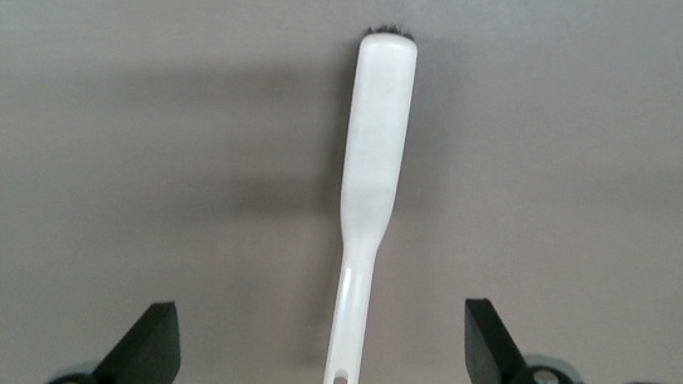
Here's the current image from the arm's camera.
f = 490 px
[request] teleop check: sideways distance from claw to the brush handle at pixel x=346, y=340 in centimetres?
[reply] right by 0.7
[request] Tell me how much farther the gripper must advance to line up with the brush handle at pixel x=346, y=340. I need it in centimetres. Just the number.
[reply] 15.8
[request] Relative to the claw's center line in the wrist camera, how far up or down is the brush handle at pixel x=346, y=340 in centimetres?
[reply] down by 10.2
